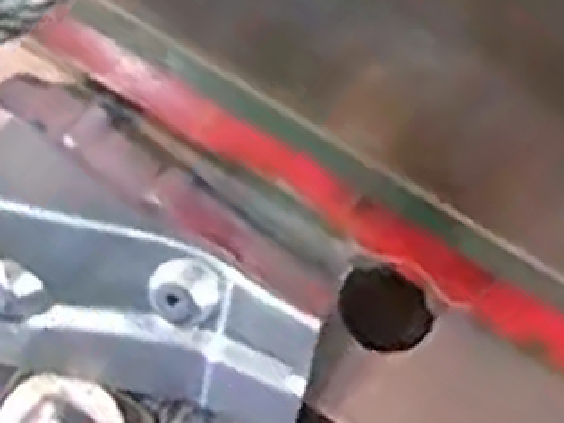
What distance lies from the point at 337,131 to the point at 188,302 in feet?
0.44

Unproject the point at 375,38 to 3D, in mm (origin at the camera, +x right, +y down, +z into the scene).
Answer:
(40, -74, 549)

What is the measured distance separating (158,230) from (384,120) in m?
0.13

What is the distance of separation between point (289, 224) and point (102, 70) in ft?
0.40

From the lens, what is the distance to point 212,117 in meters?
0.63

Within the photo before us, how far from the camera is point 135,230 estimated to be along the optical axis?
0.61 meters

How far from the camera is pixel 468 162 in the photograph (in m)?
0.54

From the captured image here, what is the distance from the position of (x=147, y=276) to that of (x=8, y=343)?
0.10 metres

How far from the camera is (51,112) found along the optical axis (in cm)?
66.0

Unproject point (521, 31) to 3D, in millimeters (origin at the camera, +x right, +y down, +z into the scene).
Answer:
(100, -75, 533)

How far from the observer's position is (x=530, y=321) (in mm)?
589

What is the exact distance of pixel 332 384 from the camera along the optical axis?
2.160 feet

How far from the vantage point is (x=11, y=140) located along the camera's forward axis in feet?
2.04

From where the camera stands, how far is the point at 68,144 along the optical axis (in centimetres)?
63.3

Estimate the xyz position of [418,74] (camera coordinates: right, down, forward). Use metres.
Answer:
(0.057, -0.057, 0.540)

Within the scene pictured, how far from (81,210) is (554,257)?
0.22m

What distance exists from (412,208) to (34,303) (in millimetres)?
193

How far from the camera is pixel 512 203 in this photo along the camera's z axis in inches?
21.24
